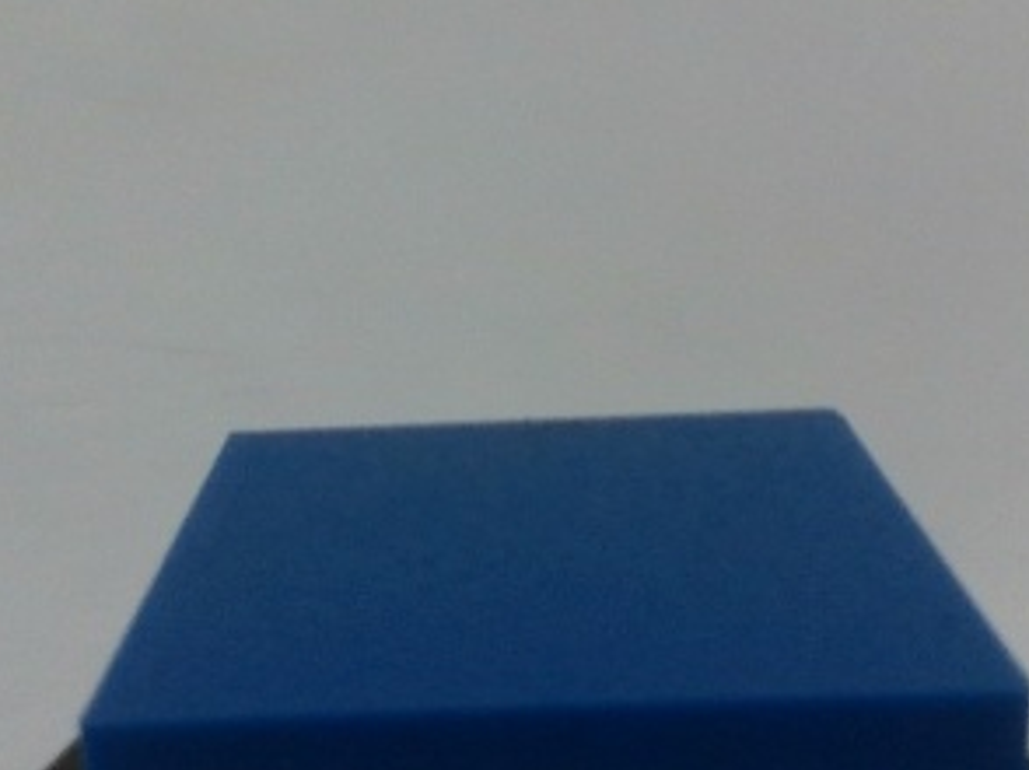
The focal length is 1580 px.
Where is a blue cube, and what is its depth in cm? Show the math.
Location: (551, 712)
Edges: (85, 719), (1027, 719)
Apparent size = 1027 - 85 = 942 px
Physical size ~ 5.6 cm
Distance = focal length * physical size / apparent size = 1580 * 5.6 / 942 = 9.4 cm
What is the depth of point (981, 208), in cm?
29.1
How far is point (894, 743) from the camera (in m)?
0.095
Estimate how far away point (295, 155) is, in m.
0.290
